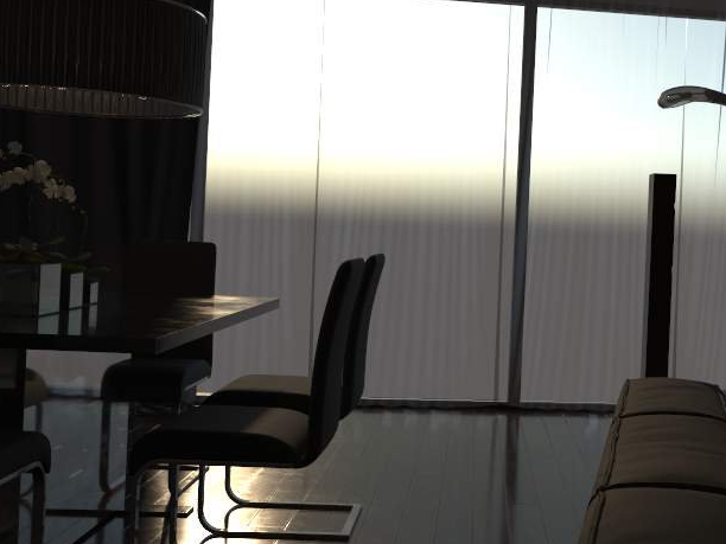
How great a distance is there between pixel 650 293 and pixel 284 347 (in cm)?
332

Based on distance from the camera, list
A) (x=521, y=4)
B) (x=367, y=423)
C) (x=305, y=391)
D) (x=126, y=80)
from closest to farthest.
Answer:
1. (x=126, y=80)
2. (x=305, y=391)
3. (x=367, y=423)
4. (x=521, y=4)

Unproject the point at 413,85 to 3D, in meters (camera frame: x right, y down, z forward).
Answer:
(0.30, -1.10, 6.15)

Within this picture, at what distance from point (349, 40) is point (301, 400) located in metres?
3.15

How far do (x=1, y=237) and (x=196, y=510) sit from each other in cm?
265

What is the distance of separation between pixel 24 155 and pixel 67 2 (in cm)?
308

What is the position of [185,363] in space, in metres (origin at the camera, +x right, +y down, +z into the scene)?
(-0.69, 0.36, 4.29)

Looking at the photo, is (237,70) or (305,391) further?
(237,70)

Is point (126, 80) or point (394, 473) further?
point (394, 473)

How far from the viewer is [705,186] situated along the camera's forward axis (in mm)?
6141

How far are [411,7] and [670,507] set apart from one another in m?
5.10

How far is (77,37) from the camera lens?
3.12 m

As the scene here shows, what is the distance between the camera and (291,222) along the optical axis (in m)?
6.23

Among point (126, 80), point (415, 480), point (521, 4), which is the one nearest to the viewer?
point (126, 80)

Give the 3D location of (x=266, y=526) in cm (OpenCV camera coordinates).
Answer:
(-33, 89, 376)

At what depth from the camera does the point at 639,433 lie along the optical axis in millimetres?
2043

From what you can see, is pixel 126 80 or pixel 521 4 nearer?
pixel 126 80

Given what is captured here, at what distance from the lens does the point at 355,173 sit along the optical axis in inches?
244

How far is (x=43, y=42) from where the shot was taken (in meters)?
3.10

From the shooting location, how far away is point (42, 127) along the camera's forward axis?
5984 millimetres

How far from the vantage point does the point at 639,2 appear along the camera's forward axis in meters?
6.10

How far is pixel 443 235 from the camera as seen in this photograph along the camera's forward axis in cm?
622

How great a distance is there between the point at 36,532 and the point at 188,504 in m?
1.12
